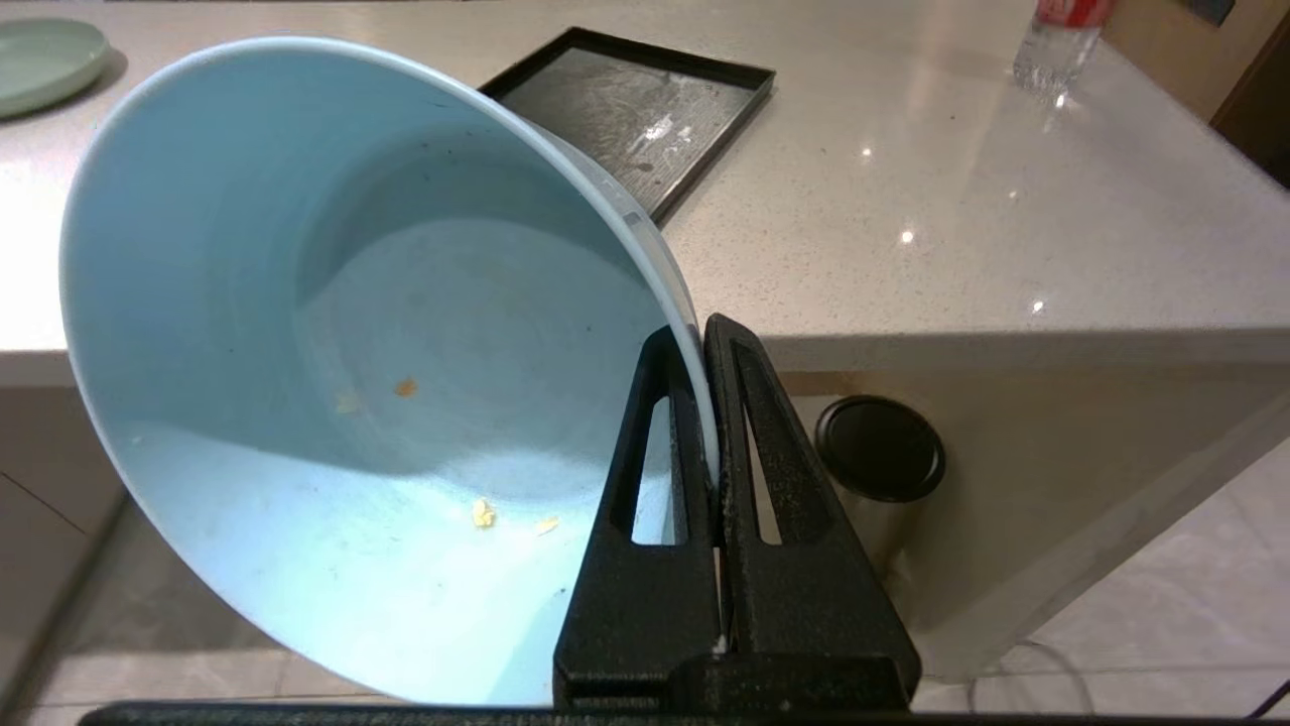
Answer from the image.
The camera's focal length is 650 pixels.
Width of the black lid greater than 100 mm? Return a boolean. true
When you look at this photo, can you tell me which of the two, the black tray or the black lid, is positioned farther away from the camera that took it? black lid
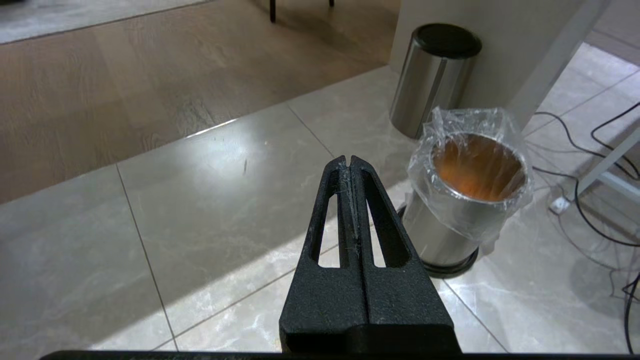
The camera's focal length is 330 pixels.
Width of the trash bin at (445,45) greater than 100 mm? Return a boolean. true
